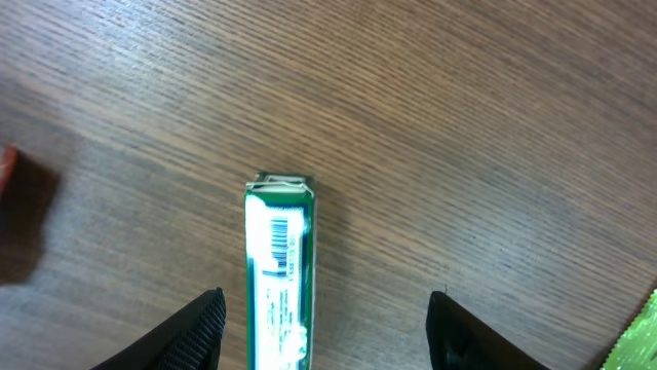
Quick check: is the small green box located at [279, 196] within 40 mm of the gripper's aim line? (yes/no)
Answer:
yes
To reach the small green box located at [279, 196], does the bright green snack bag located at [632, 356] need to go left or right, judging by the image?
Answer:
left
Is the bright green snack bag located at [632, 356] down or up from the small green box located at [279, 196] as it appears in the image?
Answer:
down
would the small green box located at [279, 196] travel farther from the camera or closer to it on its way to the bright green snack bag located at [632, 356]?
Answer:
farther
